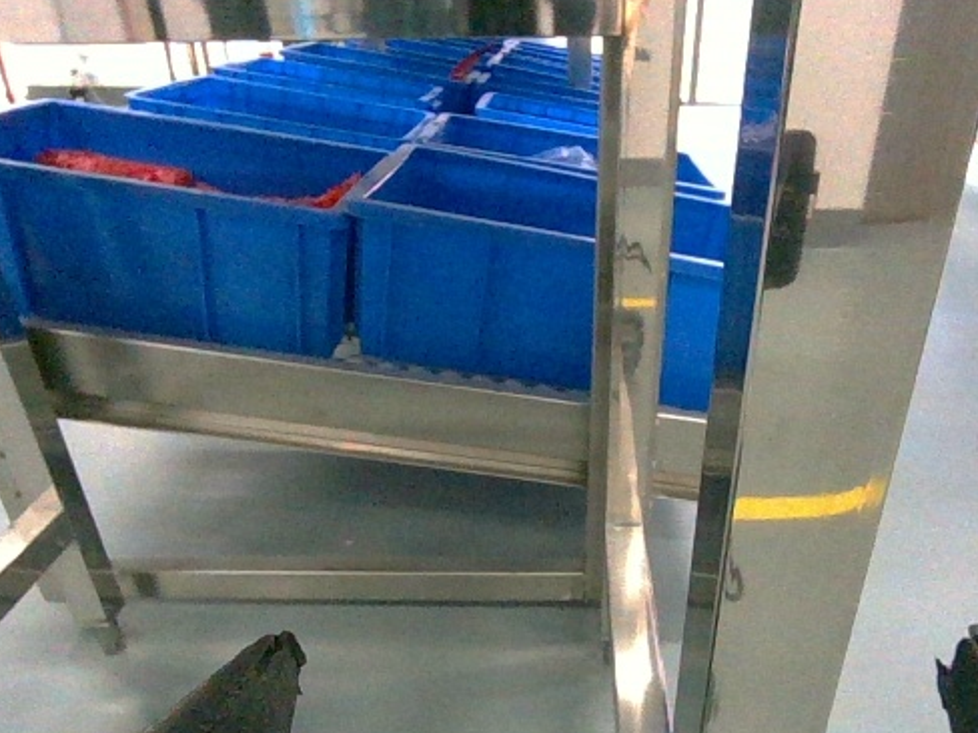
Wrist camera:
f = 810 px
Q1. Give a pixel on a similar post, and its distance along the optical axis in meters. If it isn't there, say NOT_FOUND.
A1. (792, 479), 0.201 m

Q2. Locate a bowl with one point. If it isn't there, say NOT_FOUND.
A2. NOT_FOUND

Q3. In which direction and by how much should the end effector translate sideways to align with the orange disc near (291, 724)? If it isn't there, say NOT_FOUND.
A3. NOT_FOUND

